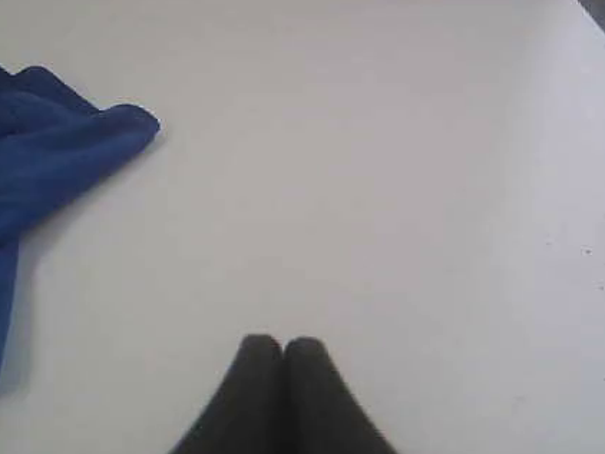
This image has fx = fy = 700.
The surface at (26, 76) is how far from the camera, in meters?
0.499 meters.
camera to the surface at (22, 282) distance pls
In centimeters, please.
It's about 35.8 centimeters away.
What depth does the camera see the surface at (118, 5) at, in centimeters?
Its depth is about 66.0 centimeters.
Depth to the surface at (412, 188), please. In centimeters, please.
I'd say 43.4 centimeters.
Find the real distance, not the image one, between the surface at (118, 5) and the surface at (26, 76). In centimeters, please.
approx 19.2 centimeters
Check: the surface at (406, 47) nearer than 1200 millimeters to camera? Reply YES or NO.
YES
